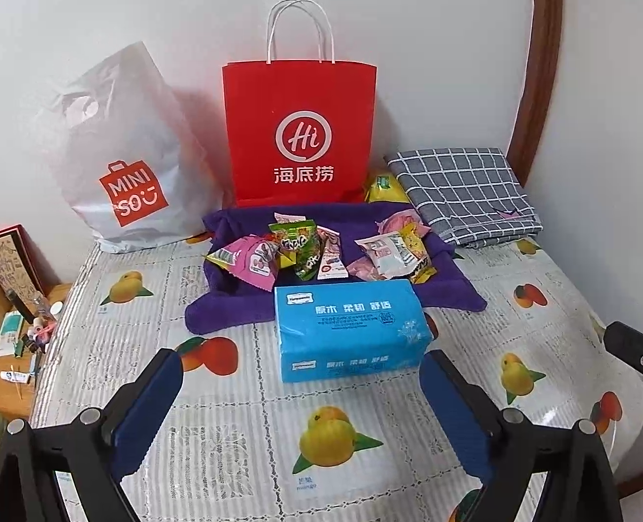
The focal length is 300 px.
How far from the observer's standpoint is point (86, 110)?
0.257m

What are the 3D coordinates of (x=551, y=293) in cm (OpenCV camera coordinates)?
(40.4, 5.3, 41.8)

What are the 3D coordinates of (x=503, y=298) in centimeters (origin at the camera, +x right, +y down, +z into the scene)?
(28.2, 5.6, 40.4)

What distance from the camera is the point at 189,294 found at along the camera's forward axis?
37.6 cm

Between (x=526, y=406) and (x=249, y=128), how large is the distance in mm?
519

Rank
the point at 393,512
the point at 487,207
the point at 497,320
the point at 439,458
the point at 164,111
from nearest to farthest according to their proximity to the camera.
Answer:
the point at 393,512 → the point at 439,458 → the point at 164,111 → the point at 497,320 → the point at 487,207

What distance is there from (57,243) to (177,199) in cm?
42.9

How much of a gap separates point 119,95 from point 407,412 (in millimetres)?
485

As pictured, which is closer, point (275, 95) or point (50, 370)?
point (50, 370)

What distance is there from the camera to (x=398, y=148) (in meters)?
0.592

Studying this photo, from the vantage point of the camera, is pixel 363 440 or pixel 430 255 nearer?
pixel 363 440

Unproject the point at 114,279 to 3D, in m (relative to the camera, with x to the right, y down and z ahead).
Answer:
(-0.313, 0.027, 0.383)

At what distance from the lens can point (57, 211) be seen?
472 millimetres

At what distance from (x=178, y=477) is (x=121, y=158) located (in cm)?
39.2

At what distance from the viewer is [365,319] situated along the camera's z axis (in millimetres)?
290

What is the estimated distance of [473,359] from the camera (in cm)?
32.5

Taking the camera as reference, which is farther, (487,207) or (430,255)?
(487,207)

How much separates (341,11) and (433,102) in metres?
0.263

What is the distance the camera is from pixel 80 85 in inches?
9.02

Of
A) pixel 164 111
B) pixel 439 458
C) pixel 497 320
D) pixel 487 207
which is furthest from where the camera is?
pixel 487 207

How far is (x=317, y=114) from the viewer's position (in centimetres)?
40.9

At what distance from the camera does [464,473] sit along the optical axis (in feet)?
0.707

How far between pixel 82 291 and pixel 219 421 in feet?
1.018
